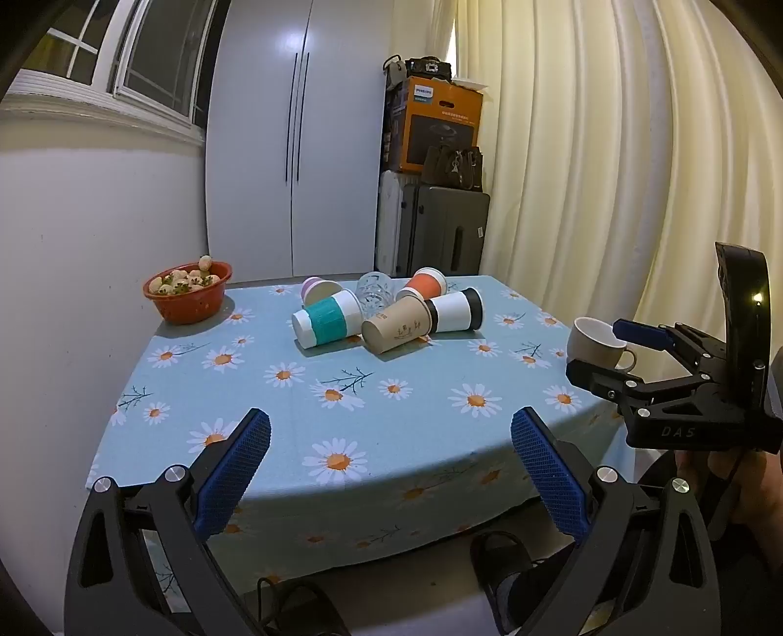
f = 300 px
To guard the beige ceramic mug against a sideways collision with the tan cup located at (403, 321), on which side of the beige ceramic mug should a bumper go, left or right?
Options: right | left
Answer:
left
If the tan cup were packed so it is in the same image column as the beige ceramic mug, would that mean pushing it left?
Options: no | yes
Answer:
no
